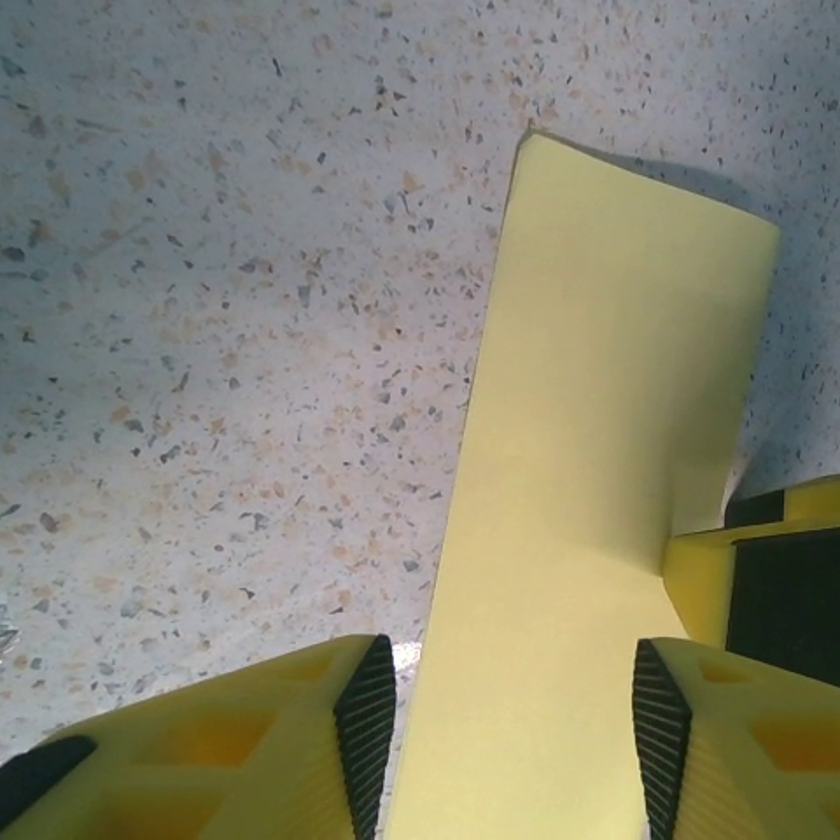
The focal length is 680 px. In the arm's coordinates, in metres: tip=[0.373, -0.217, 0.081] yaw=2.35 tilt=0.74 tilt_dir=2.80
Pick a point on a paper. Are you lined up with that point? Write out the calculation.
Paper: at (592, 455)
Where the gripper would land if lowered straight down: (308, 534)
Error right in the picture ≈ 0.081 m
Error up in the picture ≈ 0.007 m
Picture right, in the arm's axes = (cos(yaw), sin(yaw)) = (cos(2.35), sin(2.35)) = (-0.703, 0.711)
Picture up, in the arm's axes = (-sin(yaw), cos(yaw)) = (-0.711, -0.703)
Move = error right × picture right + error up × picture up = 0.081 × (-0.703, 0.711) + 0.007 × (-0.711, -0.703) = (-0.062, 0.053) m
New position = tip + move = (0.373, -0.217) + (-0.062, 0.053) = (0.311, -0.164) m
Length of the move = √((-0.062)² + 0.053²) = 0.082 m
Lined up (within 0.02 m)? 0.082 ≥ 0.02, so no
